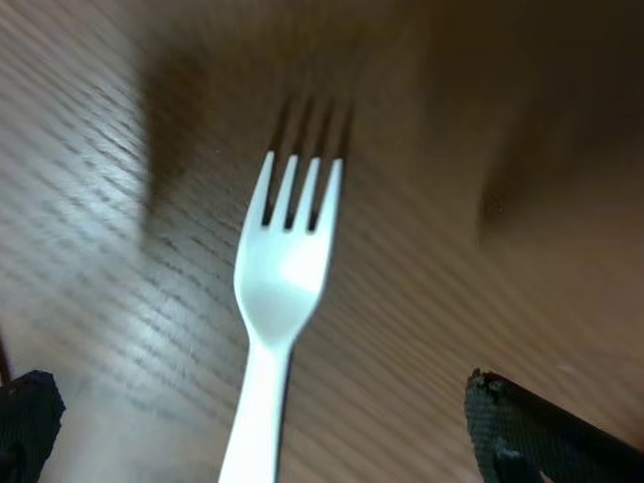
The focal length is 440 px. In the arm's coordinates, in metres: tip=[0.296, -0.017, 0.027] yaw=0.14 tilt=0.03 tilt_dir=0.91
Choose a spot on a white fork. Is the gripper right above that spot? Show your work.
White fork: at (283, 255)
Going straight down, the gripper lands at: (253, 309)
Gap right in the image ≈ 0.008 m
Gap up in the image ≈ 0.017 m
Image right, in the arm's axes = (cos(yaw), sin(yaw)) = (cos(0.14), sin(0.14)) = (0.990, 0.140)
Image up, in the arm's axes = (-sin(yaw), cos(yaw)) = (-0.140, 0.990)
Move = gap right · image right + gap up · image up = 0.008 · (0.990, 0.140) + 0.017 · (-0.140, 0.990) = (0.006, 0.018) m
Target = tip + move = (0.296, -0.017) + (0.006, 0.018) = (0.302, 0.001) m
Length of the move = √(0.006² + 0.018²) = 0.019 m
Lined up (within 0.02 m)? 0.019 < 0.02, so yes
